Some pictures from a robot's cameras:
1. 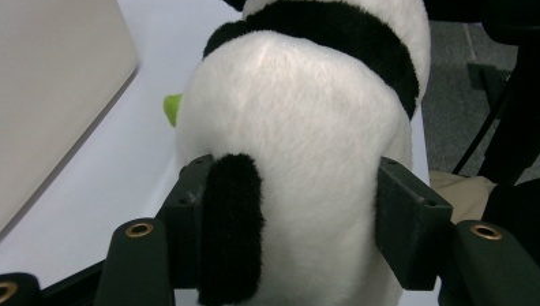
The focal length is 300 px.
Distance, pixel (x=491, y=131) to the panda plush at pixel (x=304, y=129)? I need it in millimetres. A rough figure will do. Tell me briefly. Somewhere around 1298 millimetres.
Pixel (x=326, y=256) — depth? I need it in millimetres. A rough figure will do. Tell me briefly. Estimated at 87 millimetres.
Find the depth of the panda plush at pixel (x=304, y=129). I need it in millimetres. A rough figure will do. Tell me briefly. About 86 millimetres.
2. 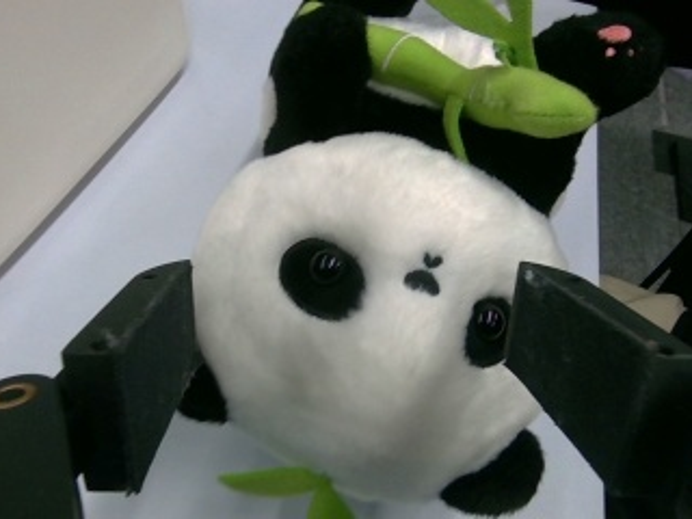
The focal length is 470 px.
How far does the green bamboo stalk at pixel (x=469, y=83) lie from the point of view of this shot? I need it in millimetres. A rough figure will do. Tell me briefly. 154 millimetres or so.
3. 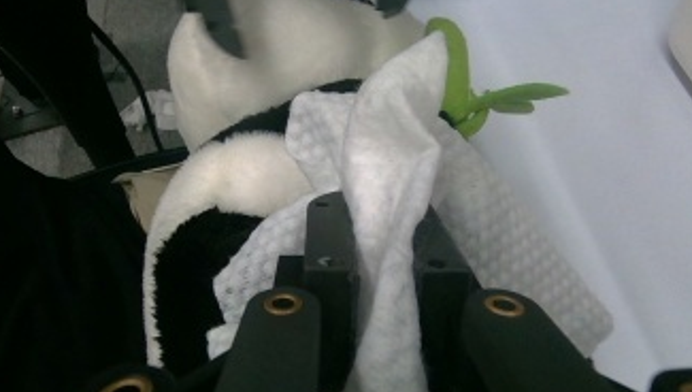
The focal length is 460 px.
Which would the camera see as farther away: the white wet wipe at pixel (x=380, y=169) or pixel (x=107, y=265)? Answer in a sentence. Pixel (x=107, y=265), it's more distant.
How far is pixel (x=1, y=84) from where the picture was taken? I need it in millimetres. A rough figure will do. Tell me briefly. Around 1357 millimetres.
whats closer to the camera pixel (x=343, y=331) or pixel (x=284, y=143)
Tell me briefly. Should be pixel (x=343, y=331).
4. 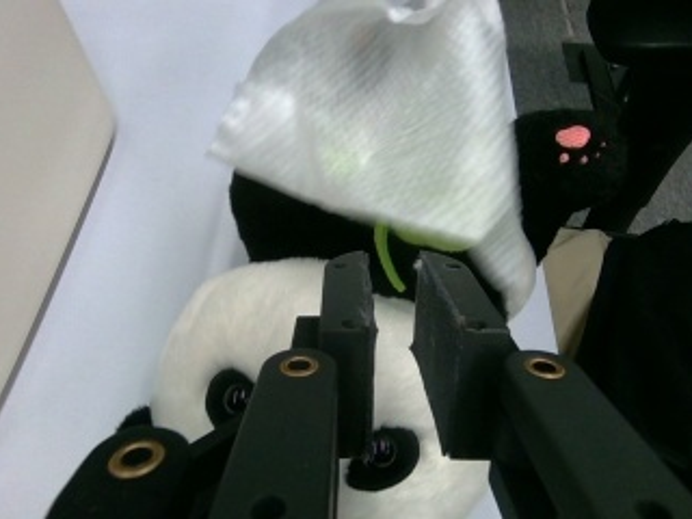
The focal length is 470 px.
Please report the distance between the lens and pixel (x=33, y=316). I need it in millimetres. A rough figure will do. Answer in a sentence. The depth is 259 millimetres.
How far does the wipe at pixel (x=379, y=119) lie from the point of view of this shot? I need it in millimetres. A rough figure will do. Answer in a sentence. Its depth is about 159 millimetres.
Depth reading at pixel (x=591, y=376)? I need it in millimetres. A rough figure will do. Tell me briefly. 375 millimetres.
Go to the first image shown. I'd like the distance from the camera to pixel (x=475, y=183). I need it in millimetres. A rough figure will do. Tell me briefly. Maybe 351 millimetres.
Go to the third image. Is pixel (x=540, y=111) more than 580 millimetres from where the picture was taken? No
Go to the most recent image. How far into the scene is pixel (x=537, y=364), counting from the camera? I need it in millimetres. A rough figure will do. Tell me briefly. Looks like 73 millimetres.
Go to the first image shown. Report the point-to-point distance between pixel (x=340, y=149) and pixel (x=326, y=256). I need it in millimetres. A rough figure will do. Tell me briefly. Around 32 millimetres.
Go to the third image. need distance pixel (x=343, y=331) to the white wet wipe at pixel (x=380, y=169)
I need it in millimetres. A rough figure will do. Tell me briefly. Looks like 34 millimetres.
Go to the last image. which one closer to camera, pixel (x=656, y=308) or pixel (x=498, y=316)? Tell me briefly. pixel (x=498, y=316)
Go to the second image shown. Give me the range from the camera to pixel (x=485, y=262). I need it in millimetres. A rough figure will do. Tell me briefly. Approximately 131 millimetres.
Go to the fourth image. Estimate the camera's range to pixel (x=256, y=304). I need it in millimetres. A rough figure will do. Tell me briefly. About 164 millimetres from the camera.
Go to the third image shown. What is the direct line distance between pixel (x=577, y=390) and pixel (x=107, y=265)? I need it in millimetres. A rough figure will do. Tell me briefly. Straight line: 372 millimetres.
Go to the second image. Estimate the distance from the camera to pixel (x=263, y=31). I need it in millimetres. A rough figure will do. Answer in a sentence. That's 370 millimetres.
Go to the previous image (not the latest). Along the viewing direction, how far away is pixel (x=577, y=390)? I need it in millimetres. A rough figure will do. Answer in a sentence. It's roughly 54 millimetres from the lens.
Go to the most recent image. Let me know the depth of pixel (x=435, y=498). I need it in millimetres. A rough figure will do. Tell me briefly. Maybe 156 millimetres.
